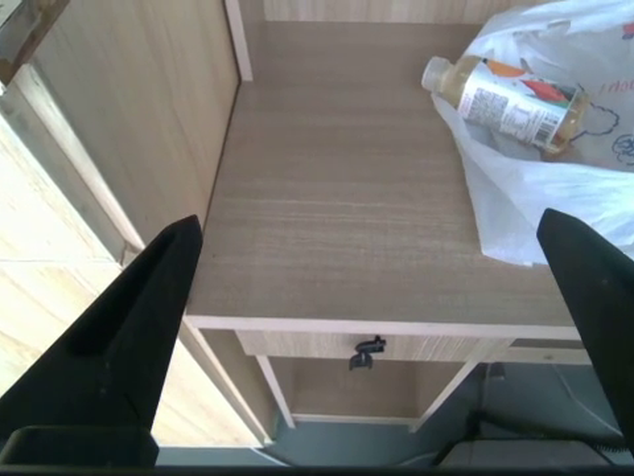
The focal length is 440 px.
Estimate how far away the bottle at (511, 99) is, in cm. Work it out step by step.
Physical span ≈ 17.3 cm
Opposite edges: (426, 65), (579, 127)
Span in pixels = √((579 - 426)² + (127 - 65)²) = 165 px
Depth = focal length × physical span / span in pixels = 440 × 17.3 / 165 = 46.1 cm
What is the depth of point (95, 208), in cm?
25.4
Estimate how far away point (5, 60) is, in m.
0.171
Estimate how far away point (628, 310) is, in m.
0.090
